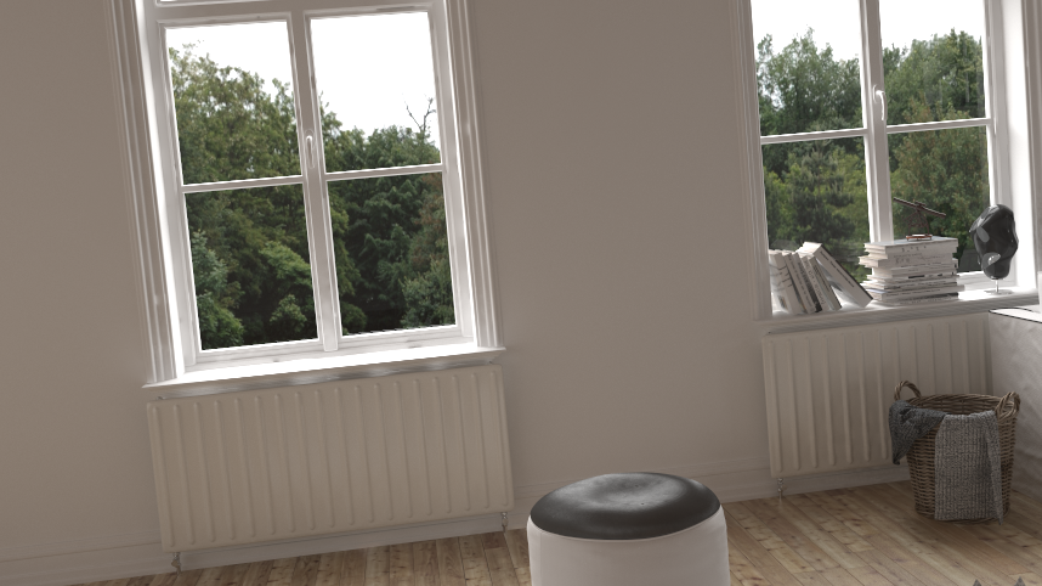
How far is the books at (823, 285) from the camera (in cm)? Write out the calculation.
Endpoints: (806, 255), (834, 310)
Real size ≈ 23.4 cm
Size in pixels = √((834 − 806)² + (310 − 255)²) = 62 px
Focal length ≈ 1080 px
Depth = focal length × real size / size in pixels = 1080 × 23.4 / 62 = 407.6 cm
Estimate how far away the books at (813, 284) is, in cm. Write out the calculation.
Endpoints: (800, 251), (825, 310)
Real size ≈ 23.9 cm
Size in pixels = √((825 − 800)² + (310 − 251)²) = 64 px
Depth = focal length × real size / size in pixels = 1080 × 23.9 / 64 = 403.3 cm
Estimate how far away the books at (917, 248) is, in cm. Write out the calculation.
Endpoints: (865, 250), (958, 245)
Real size ≈ 35.5 cm
Size in pixels = √((958 − 865)² + (250 − 245)²) = 93 px
Depth = focal length × real size / size in pixels = 1080 × 35.5 / 93 = 412.3 cm
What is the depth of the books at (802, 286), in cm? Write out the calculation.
Endpoints: (792, 251), (813, 312)
Real size ≈ 24.2 cm
Size in pixels = √((813 − 792)² + (312 − 251)²) = 65 px
Depth = focal length × real size / size in pixels = 1080 × 24.2 / 65 = 402.1 cm
